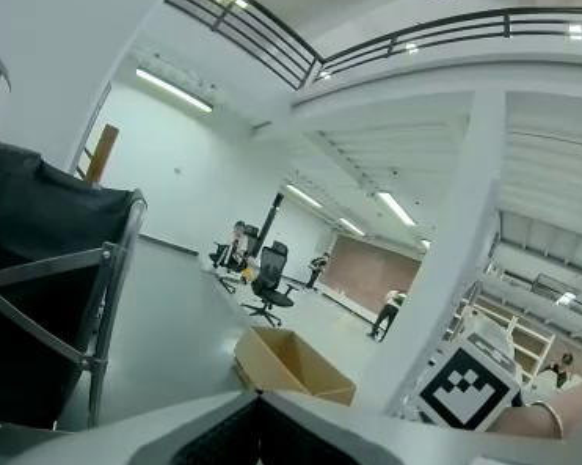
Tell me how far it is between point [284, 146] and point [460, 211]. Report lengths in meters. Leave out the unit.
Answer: 3.82
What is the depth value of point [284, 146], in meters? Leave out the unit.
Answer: 4.57
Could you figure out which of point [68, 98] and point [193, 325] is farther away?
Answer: point [193, 325]
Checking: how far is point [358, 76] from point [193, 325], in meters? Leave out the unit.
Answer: 2.73
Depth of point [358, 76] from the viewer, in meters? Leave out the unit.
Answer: 2.22
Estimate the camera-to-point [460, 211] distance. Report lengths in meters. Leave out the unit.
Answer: 1.22
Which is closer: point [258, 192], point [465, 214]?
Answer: point [465, 214]
